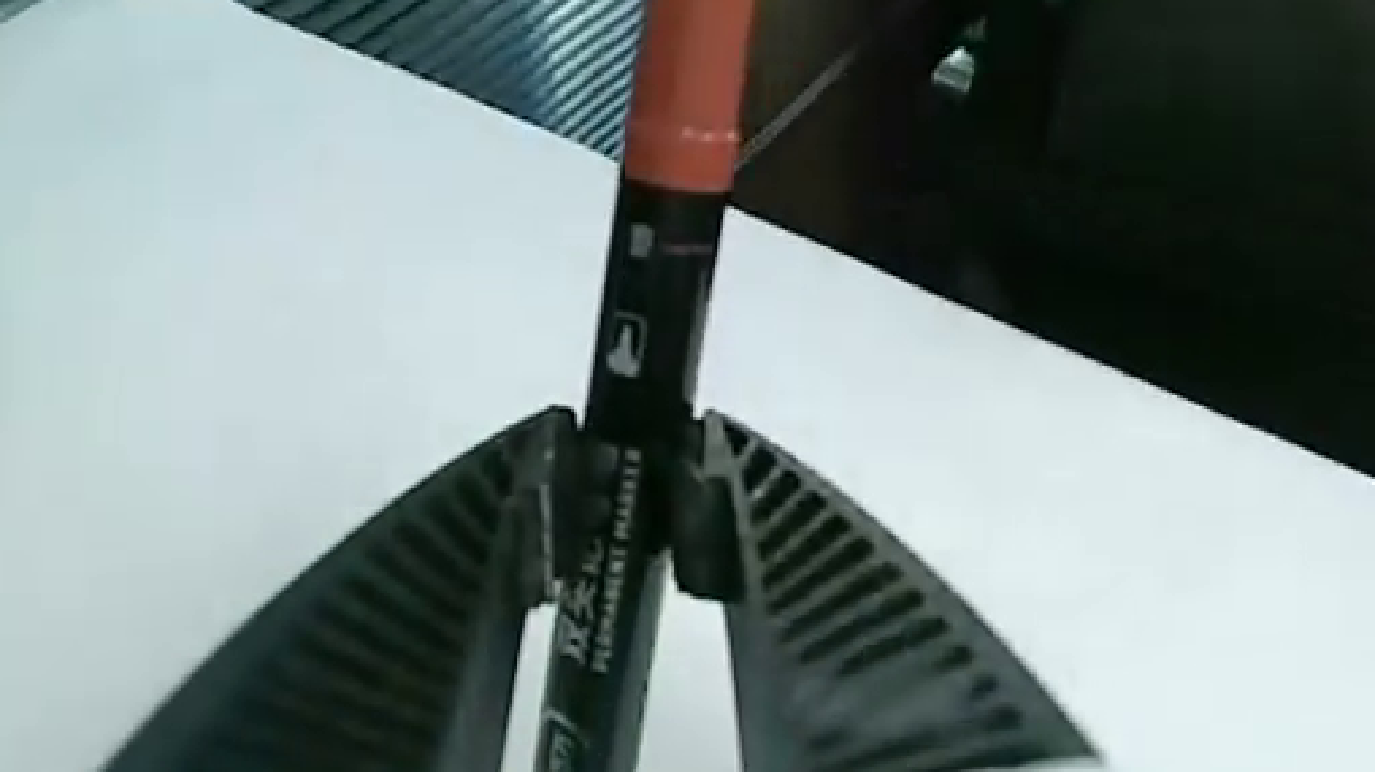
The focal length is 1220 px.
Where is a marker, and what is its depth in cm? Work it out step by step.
Location: (680, 134)
Endpoints: (588, 401), (690, 416)
Apparent size = sqrt((690 - 588)^2 + (416 - 401)^2) = 103 px
Real size: about 1.2 cm
Depth = focal length * real size / apparent size = 1220 * 1.2 / 103 = 14.2 cm
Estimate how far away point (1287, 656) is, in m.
0.413
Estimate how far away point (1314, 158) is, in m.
0.671
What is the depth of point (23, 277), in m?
0.567
